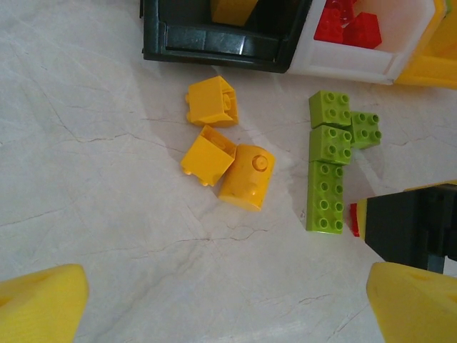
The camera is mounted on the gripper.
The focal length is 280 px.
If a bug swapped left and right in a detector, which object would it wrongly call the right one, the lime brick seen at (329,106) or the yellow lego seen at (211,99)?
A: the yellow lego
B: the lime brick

A: the yellow lego

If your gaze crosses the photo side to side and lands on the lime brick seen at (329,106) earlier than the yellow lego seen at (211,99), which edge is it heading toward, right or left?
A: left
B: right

A: left

